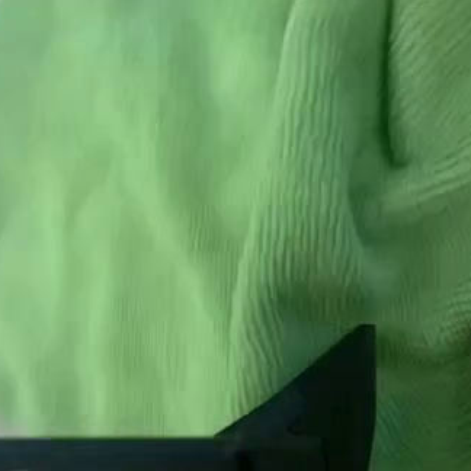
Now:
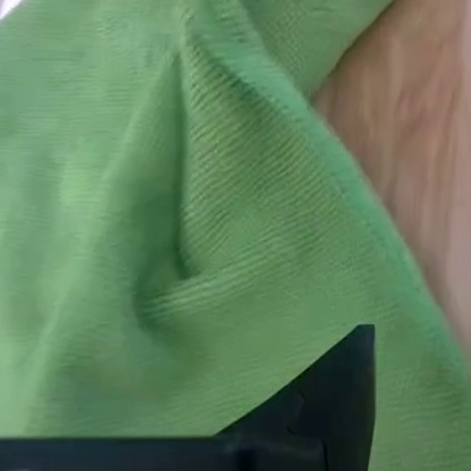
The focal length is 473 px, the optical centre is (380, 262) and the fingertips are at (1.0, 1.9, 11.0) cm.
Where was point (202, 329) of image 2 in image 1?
[426, 233]
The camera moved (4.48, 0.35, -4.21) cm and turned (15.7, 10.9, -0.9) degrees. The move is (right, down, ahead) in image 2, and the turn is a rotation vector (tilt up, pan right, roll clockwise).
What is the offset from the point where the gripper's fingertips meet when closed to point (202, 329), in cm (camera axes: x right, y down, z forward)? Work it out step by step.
Match in image 1: (426, 233)
Lens distortion: small
With the camera's turn undone = (426, 233) rotated by (-15.7, -10.9, 0.9) degrees = (335, 365)
Disparity in x = 335 - 202 = 133 px
Pixels from centre = 335 - 380 = -45 px
Depth = (focal length * move right - pixels from centre * move ahead) / disparity = (473 * 4.48 - (-45) * (-4.21)) / 133 = (2119.04 - 189.45) / 133 = 1929.59 / 133 = 14.5 cm
Right of the camera = (x - centre x) * depth / focal length = (202 - 380) * 14.5 / 473 = -5.5 cm
Down from the camera = (y - centre y) * depth / focal length = (329 - 262) * 14.5 / 473 = 2.1 cm
Offset = (right, down, depth) - fingertips = (-5.5, 2.1, 14.5) - (1.0, 1.9, 11.0) = (-6.5, 0.2, 3.5) cm
If I closed now, would that point be between the fingertips? no
